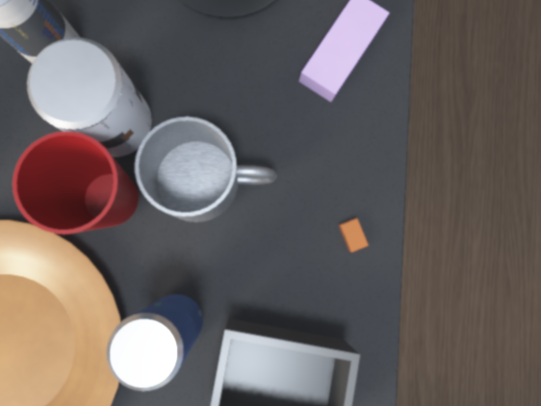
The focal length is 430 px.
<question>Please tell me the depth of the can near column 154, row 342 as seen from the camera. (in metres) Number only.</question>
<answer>0.289</answer>
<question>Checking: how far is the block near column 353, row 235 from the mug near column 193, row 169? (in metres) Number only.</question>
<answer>0.175</answer>
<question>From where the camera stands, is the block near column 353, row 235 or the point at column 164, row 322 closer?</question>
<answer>point at column 164, row 322</answer>
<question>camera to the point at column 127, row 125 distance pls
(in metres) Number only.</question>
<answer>0.376</answer>
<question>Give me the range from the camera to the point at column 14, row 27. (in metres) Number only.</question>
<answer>0.341</answer>
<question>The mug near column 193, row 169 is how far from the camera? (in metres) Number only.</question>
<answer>0.435</answer>
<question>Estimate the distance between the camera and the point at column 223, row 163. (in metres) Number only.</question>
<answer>0.437</answer>
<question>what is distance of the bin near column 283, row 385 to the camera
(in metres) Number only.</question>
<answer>0.417</answer>
